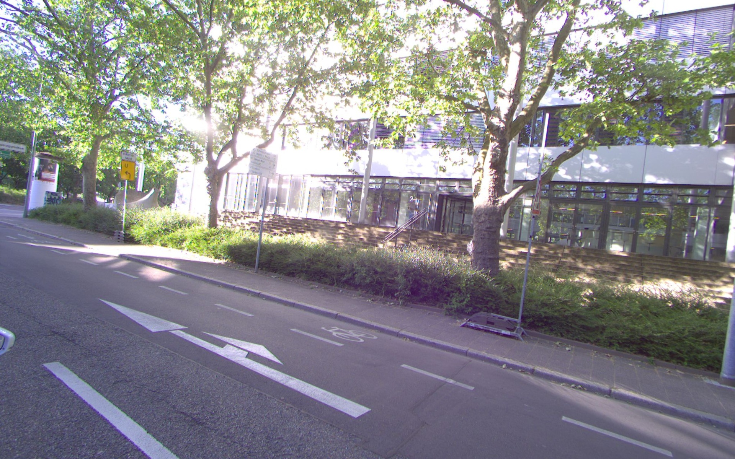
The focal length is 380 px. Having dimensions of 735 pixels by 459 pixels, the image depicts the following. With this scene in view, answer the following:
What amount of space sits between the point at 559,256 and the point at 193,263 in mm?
12927

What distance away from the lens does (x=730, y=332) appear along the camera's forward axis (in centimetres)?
578

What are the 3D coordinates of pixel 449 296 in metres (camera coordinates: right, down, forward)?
(1.83, 1.23, 8.57)

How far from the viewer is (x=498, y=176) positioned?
8.61 meters

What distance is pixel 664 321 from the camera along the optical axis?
22.7 feet

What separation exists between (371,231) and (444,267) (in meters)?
10.2

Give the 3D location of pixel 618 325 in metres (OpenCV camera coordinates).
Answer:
(4.62, 1.52, 6.98)

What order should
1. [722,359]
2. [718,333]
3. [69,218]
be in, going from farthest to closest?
[69,218], [718,333], [722,359]

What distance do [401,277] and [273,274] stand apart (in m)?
4.44

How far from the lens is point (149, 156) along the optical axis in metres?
21.1

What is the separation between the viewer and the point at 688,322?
22.1 ft

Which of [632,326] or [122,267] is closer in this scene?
[632,326]

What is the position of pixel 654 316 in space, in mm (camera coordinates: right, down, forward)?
(5485, 1417, 7268)

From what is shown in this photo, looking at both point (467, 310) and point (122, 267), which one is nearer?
point (467, 310)

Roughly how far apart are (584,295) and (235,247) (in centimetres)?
993

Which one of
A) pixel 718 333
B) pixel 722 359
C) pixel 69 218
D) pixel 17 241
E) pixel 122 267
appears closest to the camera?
pixel 722 359

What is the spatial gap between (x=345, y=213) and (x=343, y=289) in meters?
21.8

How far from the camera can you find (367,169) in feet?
67.0

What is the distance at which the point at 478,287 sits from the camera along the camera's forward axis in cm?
811

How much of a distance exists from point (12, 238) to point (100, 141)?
797 centimetres

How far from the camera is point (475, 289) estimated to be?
8103 millimetres

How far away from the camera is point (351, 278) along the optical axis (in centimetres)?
985
